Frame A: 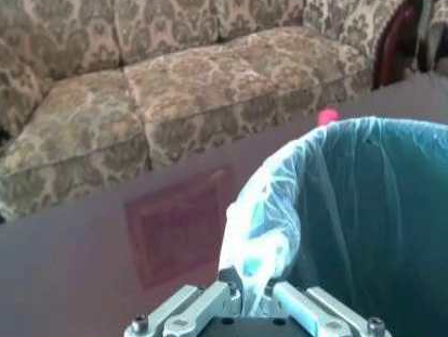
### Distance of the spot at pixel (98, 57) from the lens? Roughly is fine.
Close to 1.7 metres.

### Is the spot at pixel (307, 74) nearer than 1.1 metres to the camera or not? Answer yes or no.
No.

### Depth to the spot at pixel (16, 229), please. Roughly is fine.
The spot at pixel (16, 229) sits about 0.9 metres away.

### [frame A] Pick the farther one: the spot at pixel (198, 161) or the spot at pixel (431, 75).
The spot at pixel (431, 75) sits farther back.

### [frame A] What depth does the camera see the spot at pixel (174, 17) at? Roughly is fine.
It's 1.8 metres away.

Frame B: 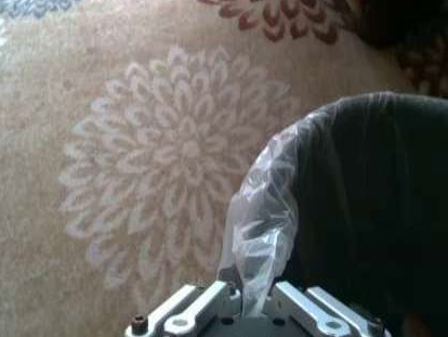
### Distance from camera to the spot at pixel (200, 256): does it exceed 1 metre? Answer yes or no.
No.

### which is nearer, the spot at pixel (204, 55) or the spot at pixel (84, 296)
The spot at pixel (84, 296) is closer to the camera.

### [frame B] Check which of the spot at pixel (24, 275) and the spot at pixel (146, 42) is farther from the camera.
The farther one is the spot at pixel (146, 42).

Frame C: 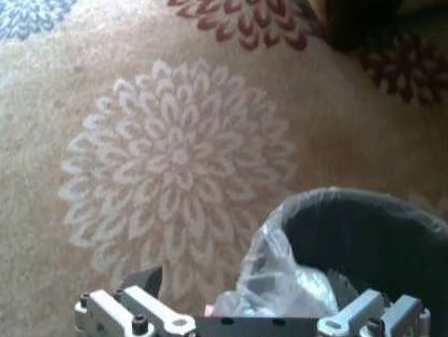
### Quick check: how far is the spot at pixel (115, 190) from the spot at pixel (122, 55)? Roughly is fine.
Approximately 0.3 metres.

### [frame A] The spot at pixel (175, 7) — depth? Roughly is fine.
1.8 metres or so.

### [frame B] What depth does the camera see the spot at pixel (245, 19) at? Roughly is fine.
The camera is 0.9 metres from the spot at pixel (245, 19).

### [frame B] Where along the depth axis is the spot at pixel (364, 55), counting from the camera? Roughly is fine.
I'd estimate 0.8 metres.

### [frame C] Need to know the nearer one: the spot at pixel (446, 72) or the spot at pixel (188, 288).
The spot at pixel (188, 288) is closer.

